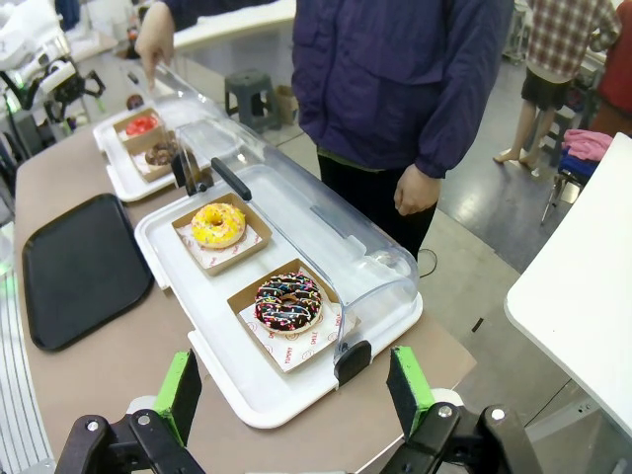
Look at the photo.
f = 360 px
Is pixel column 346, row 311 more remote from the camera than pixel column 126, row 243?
no
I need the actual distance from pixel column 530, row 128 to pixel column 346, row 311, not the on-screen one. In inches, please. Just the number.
92.4
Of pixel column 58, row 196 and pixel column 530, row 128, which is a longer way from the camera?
pixel column 530, row 128
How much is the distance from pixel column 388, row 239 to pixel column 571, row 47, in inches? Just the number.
79.4
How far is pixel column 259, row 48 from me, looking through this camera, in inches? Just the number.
136.9
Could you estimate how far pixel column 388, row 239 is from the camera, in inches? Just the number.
16.0
